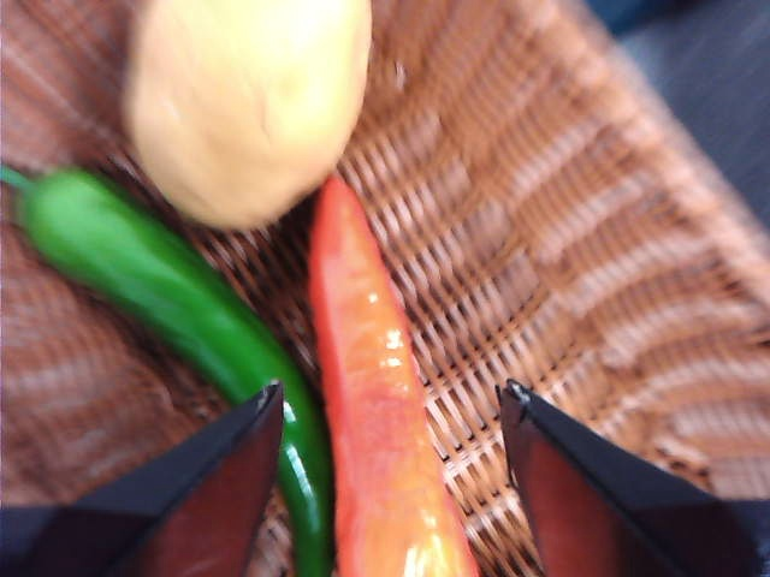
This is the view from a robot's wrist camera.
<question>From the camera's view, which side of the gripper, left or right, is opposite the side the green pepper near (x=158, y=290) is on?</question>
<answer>Right.</answer>
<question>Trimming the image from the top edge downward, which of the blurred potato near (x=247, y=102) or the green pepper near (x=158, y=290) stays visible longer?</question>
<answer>The green pepper.</answer>
